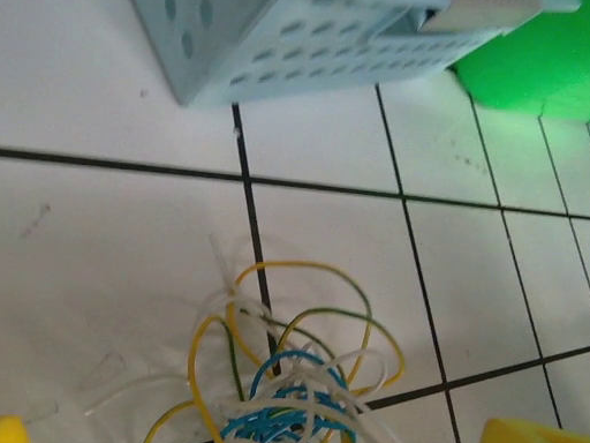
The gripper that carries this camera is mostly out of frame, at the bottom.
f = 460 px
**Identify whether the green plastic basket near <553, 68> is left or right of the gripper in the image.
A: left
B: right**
B

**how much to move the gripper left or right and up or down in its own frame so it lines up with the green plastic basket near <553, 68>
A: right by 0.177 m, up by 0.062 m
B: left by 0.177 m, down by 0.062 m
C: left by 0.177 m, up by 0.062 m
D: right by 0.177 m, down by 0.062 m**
A

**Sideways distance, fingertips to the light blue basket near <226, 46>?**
Left by 0.008 m

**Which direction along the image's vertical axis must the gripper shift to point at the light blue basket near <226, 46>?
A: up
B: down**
A

